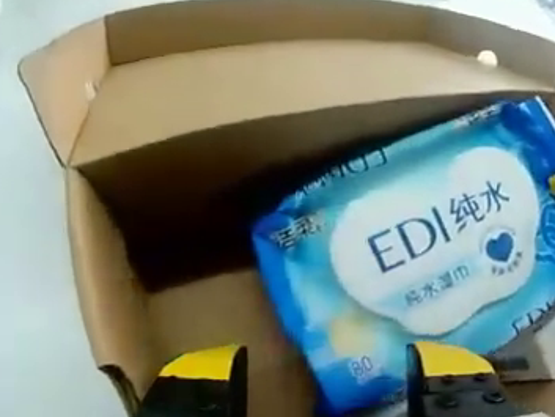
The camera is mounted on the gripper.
Q1. Nearer to camera: the open brown cardboard box at (x=110, y=140), or the point at (x=409, y=287)?
A1. The open brown cardboard box at (x=110, y=140).

Q2. Estimate the camera's range to the point at (x=488, y=323). Roughly is fine.
A2. 12 cm.

Q3. How far back from the lens is the point at (x=304, y=258)? Roughly is fine.
A3. 14 cm.

Q4. the depth at the point at (x=291, y=143)? Roughly is fine.
A4. 13 cm.

Q5. How distant is the point at (x=316, y=331) from the open brown cardboard box at (x=110, y=140)? Roughly is fine.
A5. 11 cm.

Q6. Quick check: how far is the point at (x=176, y=210) from the point at (x=304, y=258)? Roughly is fine.
A6. 6 cm.

